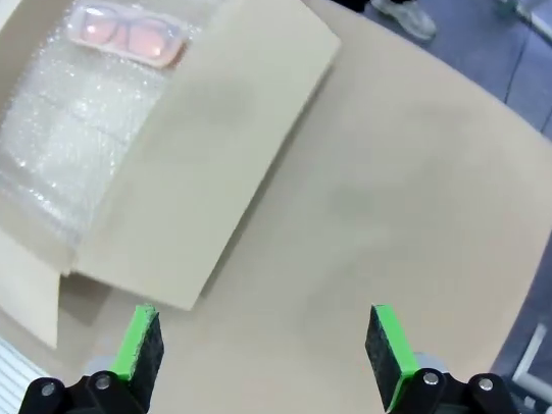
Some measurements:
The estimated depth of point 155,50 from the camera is 0.38 m.
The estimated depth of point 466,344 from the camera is 0.39 m.
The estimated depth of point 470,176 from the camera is 0.40 m.
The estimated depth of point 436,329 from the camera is 0.39 m.
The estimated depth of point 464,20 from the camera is 1.34 m.
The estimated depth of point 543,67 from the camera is 1.33 m.
